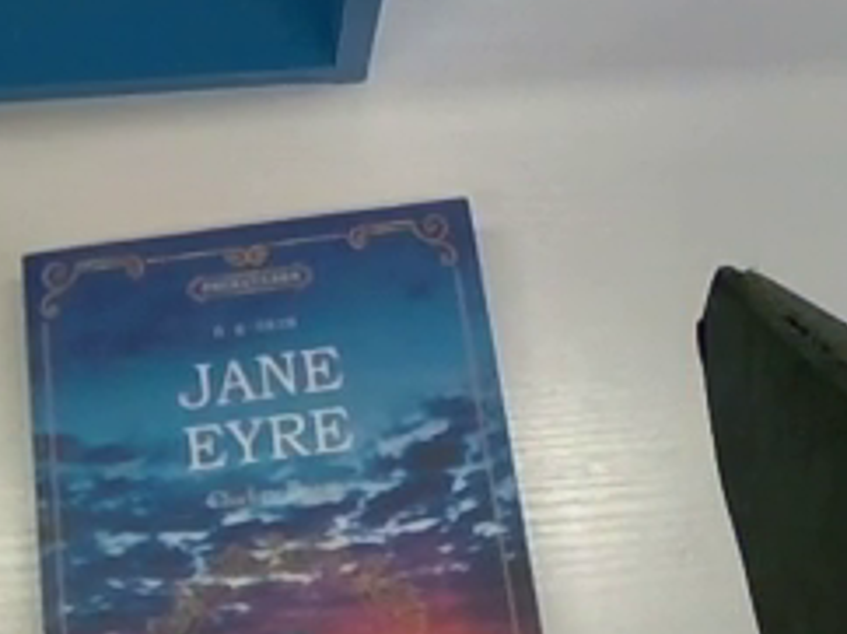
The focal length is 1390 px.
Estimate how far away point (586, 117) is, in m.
0.495
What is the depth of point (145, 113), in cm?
48.4
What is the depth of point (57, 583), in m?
0.403
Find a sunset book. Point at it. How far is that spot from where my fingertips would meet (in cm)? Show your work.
Where the fingertips would meet: at (301, 314), depth: about 14.9 cm
Sunset book: at (292, 583), depth: about 40.4 cm
Forward = object depth - fingertip depth = 40.4 - 14.9 = 25.5 cm
Right of the fingertips: about -1.2 cm
Down from the fingertips: about 11.2 cm
Total distance = sqrt(forward^2 + right^2 + down^2) = sqrt(25.5^2 + (-1.2)^2 + 11.2^2) = 27.9 cm
